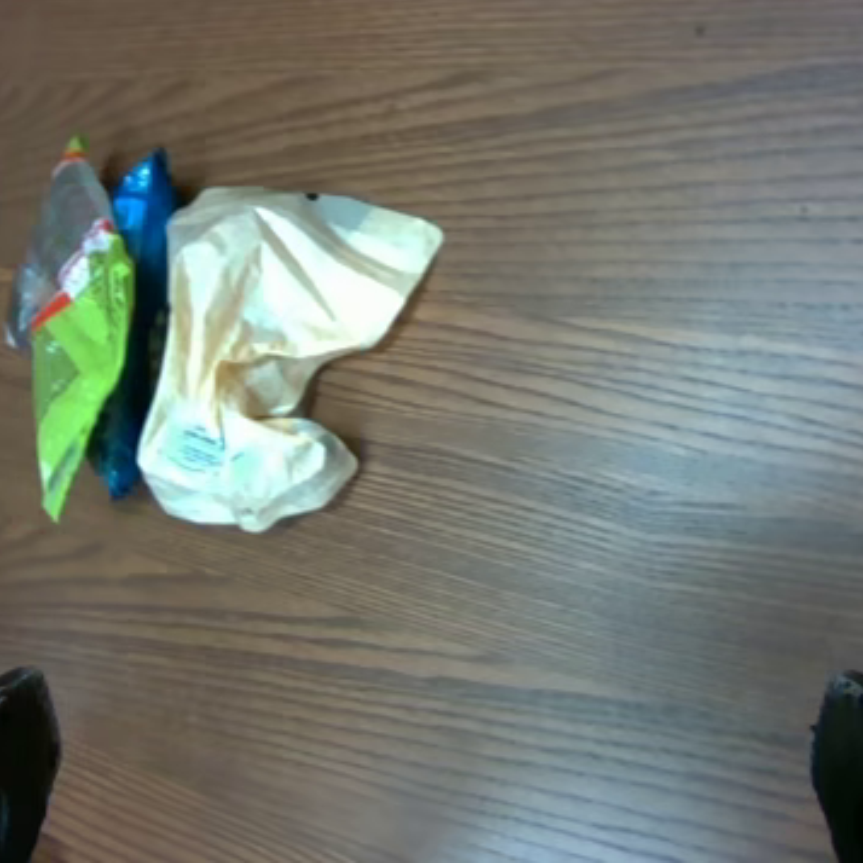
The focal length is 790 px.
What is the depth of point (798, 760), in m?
0.320
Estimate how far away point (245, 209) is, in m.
0.391
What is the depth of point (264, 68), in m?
0.445
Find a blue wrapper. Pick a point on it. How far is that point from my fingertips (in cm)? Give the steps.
Where the fingertips would meet: pixel (429, 711), depth ≈ 9.5 cm
Blue wrapper: pixel (143, 199), depth ≈ 42.0 cm
Ahead = object depth - fingertip depth = 42.0 - 9.5 = 32.5 cm
Right of the fingertips ≈ -15.4 cm
Down from the fingertips ≈ -15.5 cm
Straight-line distance = √(ahead² + right² + down²) = √(32.5² + (-15.4)² + (-15.5)²) = 39.2 cm
